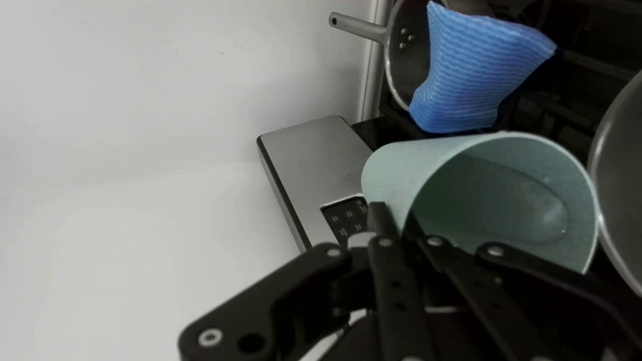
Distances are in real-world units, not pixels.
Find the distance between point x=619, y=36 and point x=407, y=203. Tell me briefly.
They're about 13.4 inches apart.

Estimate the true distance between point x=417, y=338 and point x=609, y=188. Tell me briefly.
Estimated: 10.7 inches.

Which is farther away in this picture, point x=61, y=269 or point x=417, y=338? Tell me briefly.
That would be point x=61, y=269.

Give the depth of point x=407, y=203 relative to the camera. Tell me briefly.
Estimated at 5.7 inches.

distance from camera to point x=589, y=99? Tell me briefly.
The depth is 15.1 inches.

